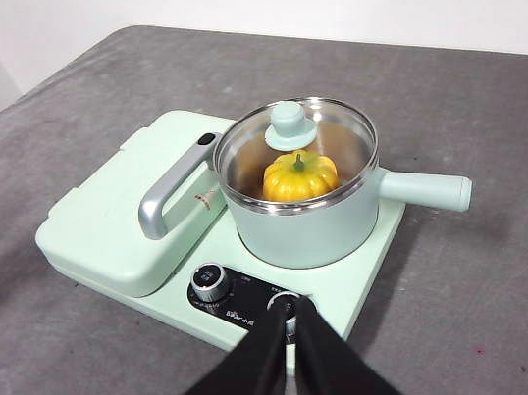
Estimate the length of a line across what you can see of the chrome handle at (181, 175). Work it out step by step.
Physical size ≈ 13.2 cm
Edges: (143, 232), (210, 133)
Size in pixels = √((210 - 143)² + (232 - 133)²) = 120 px
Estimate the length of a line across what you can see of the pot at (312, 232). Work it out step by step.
Physical size ≈ 15.6 cm
Edges: (290, 99), (350, 252)
Size in pixels = √((350 - 290)² + (252 - 99)²) = 164 px
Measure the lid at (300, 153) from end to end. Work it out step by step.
Physical size ≈ 15.4 cm
Edges: (217, 172), (376, 136)
Size in pixels = √((376 - 217)² + (172 - 136)²) = 163 px
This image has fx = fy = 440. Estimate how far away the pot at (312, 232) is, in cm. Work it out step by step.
Depth = focal length × physical size / size in pixels = 440 × 15.6 / 164 = 41.9 cm
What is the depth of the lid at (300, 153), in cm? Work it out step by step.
Depth = focal length × physical size / size in pixels = 440 × 15.4 / 163 = 41.6 cm
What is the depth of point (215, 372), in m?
0.083
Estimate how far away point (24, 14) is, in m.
1.284
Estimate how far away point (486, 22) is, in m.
0.729
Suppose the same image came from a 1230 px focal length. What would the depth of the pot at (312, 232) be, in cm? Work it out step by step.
Depth = focal length × physical size / size in pixels = 1230 × 15.6 / 164 = 117.0 cm
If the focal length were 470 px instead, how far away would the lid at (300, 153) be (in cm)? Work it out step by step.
Depth = focal length × physical size / size in pixels = 470 × 15.4 / 163 = 44.4 cm
